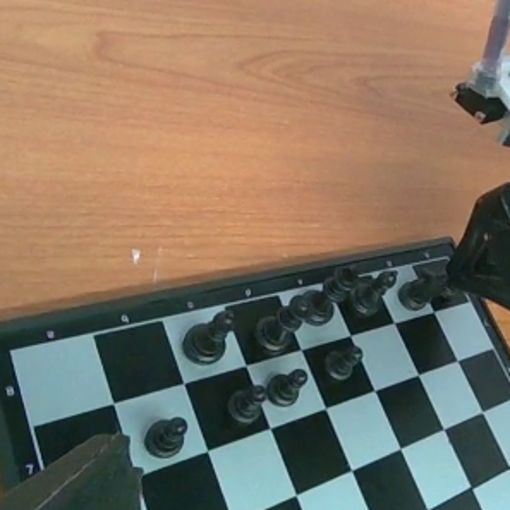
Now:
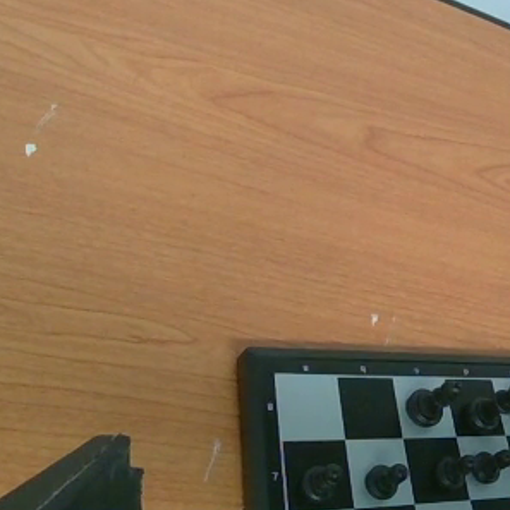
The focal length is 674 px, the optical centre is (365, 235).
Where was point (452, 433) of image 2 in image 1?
[241, 363]
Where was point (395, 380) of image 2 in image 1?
[166, 321]
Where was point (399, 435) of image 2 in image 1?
[179, 381]
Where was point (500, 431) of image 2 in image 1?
[295, 347]
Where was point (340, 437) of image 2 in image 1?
[107, 401]
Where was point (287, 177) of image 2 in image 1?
out of view
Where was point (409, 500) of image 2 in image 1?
[200, 448]
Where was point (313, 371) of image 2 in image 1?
[60, 336]
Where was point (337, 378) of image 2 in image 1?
[93, 337]
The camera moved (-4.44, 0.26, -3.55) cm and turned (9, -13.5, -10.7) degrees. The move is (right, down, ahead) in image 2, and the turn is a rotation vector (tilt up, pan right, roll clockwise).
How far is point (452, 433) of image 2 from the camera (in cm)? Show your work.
Same point in image 1: (241, 363)
Lens distortion: small
Without the rotation = (241, 363) rotated by (-9, 13.5, 10.7) degrees = (367, 462)
Parallax in x = 367 - 452 = -85 px
Pixels from centre = 367 - 365 = 2 px
Depth = (focal length * move right - pixels from centre * move ahead) / parallax = (674 * (-4.44) - 2 * (-3.55)) / (-85) = (-2992.56 - (-7.1)) / (-85) = -2985.46 / (-85) = 35.1 cm
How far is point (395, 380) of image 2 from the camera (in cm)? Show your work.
Same point in image 1: (166, 321)
Lens distortion: small
Without the rotation = (166, 321) rotated by (-9, 13.5, 10.7) degrees = (305, 402)
Parallax in x = 305 - 395 = -90 px
Pixels from centre = 305 - 365 = -60 px
Depth = (focal length * move right - pixels from centre * move ahead) / parallax = (674 * (-4.44) - (-60) * (-3.55)) / (-90) = (-2992.56 - 213) / (-90) = -3205.56 / (-90) = 35.6 cm
